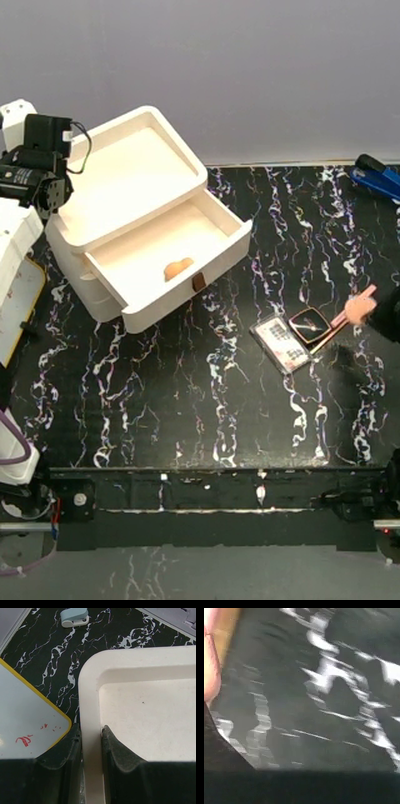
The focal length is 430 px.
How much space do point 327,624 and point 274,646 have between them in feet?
0.105

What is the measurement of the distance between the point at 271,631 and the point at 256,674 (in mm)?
28

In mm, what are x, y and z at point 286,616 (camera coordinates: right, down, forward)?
(-8, -48, 233)

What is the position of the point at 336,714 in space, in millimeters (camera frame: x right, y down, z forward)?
(17, 4, 245)

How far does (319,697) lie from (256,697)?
37mm

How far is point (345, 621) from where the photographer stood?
0.225 meters

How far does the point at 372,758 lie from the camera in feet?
0.812

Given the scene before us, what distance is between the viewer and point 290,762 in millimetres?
264

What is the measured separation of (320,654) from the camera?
235mm

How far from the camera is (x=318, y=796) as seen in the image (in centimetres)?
3.6

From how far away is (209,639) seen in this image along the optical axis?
133mm

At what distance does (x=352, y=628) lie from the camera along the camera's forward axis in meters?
0.225

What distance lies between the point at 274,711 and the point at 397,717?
0.216 feet

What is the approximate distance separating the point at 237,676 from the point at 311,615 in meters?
0.058

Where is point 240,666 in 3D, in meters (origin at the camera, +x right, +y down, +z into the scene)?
(-0.036, -0.023, 0.252)

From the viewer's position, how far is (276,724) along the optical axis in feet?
0.847

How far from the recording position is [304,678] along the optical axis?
24.3 centimetres
